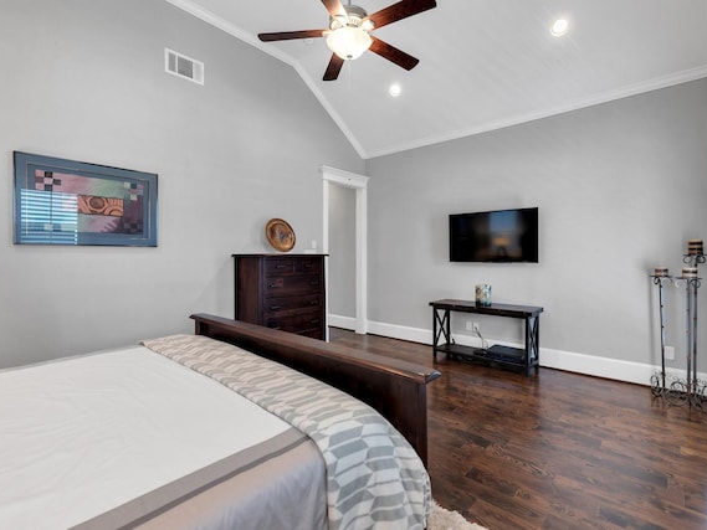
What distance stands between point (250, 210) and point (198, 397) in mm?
2867

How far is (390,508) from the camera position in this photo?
114 cm

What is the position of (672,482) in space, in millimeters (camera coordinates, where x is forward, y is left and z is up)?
(1891, -1747, -1189)

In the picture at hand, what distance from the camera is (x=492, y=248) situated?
4.19 m

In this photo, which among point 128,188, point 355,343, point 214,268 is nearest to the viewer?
point 128,188

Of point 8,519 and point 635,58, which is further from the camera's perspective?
point 635,58

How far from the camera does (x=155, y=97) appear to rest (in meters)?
3.25

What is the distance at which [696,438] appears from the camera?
2318 mm

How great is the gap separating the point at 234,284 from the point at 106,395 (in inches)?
93.9

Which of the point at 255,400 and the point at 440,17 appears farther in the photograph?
the point at 440,17

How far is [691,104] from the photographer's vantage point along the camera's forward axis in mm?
3053

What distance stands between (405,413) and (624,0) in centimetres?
356

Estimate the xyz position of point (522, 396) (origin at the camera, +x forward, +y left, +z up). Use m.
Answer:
(3.08, -1.49, -1.16)

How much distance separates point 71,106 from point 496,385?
4.29 m

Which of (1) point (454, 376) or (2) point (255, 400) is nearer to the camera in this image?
(2) point (255, 400)

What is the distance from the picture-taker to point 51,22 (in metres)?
2.70

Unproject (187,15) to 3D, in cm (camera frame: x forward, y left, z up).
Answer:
(345, 159, 240)

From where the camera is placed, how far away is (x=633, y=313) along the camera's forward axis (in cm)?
335

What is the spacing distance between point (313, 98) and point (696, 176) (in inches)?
164

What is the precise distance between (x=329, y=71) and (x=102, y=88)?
1.85 m

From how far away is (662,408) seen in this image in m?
2.77

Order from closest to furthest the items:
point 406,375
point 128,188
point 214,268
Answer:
point 406,375 < point 128,188 < point 214,268

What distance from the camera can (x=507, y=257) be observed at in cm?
408
